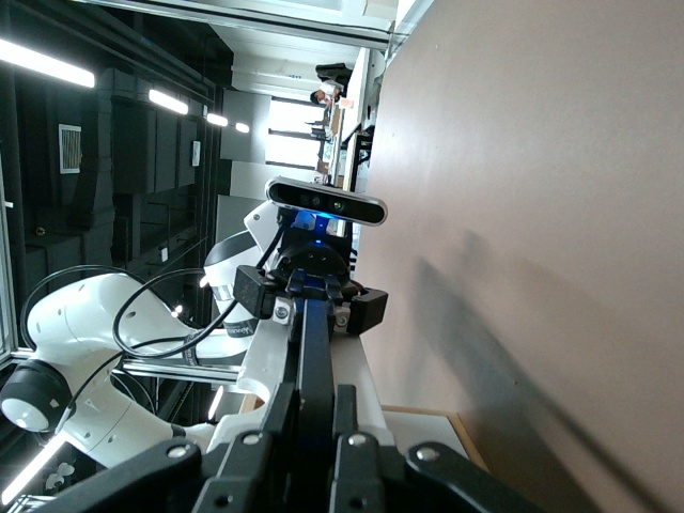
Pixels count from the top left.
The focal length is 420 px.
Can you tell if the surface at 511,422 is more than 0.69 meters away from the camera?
No
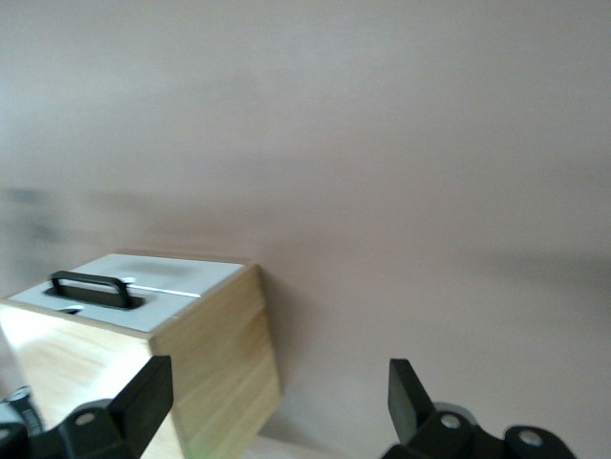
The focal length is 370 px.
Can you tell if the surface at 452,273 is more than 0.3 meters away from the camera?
Yes
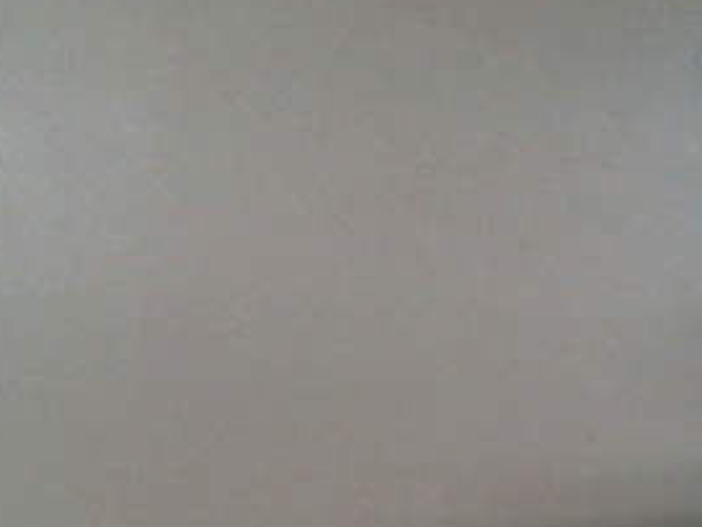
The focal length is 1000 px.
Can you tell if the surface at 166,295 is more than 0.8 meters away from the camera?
No
